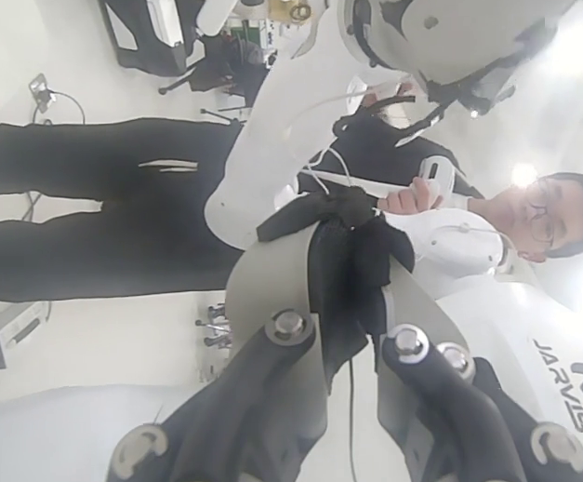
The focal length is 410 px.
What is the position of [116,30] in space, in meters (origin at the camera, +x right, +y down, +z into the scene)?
(-0.881, -1.111, 2.348)

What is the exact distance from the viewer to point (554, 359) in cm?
28.8

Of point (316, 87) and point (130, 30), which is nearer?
point (316, 87)

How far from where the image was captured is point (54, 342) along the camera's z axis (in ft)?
6.09

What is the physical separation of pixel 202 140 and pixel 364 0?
66.5cm

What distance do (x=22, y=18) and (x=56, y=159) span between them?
394mm

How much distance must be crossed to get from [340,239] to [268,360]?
45mm

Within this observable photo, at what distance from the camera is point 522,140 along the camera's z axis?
5187 millimetres

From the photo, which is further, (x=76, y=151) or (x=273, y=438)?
(x=76, y=151)

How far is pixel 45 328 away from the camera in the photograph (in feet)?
5.89

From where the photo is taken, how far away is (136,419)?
0.38 meters

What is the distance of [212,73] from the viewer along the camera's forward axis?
359.4cm

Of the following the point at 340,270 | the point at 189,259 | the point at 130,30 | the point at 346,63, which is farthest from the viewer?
the point at 130,30

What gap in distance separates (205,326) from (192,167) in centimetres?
382.4

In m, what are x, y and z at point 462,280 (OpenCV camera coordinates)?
(0.210, 0.047, 0.472)

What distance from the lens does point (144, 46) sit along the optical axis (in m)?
2.38

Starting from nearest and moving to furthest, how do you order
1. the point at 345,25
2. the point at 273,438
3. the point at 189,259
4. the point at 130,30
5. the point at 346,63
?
the point at 273,438 < the point at 345,25 < the point at 346,63 < the point at 189,259 < the point at 130,30

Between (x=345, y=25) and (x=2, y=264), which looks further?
(x=2, y=264)

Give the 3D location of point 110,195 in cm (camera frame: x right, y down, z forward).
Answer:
(-36.5, -9.7, 94.5)

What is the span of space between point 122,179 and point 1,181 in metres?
0.26

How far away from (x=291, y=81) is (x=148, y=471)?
1.218 ft

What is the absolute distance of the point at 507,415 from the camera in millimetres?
71

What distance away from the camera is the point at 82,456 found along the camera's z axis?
0.36 metres
